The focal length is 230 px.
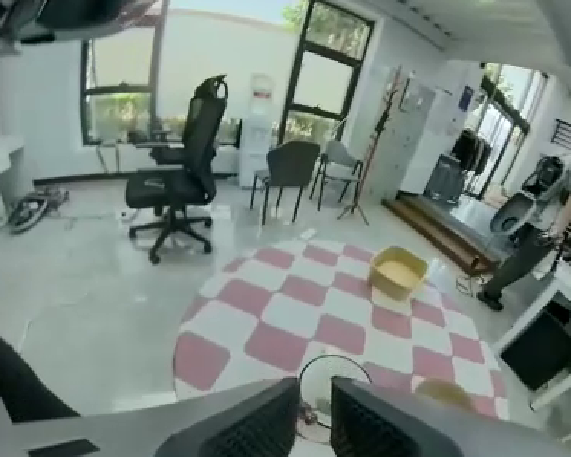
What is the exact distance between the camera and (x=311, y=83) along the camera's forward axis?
2.916 metres

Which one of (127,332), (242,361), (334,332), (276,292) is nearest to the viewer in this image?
(242,361)

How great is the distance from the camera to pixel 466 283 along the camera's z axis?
6.119ft

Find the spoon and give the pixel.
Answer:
(309, 413)

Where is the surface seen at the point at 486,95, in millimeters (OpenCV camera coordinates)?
(4015, -2959, 3486)

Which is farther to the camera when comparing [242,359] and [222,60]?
[222,60]

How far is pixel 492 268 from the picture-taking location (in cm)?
204.2

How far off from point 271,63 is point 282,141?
1.030 m

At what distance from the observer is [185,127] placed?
2275 millimetres

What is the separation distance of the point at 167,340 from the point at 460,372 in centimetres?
123.6

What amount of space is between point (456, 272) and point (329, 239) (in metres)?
1.449

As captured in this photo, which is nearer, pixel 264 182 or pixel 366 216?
pixel 264 182

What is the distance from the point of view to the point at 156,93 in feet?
8.104

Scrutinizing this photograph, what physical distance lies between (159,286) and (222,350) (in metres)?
1.255

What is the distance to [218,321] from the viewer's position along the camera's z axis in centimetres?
35.1

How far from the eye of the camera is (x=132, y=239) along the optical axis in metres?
1.652

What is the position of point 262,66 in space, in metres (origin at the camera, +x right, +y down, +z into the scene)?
(-0.326, -2.044, 2.669)

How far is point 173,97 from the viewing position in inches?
100.78
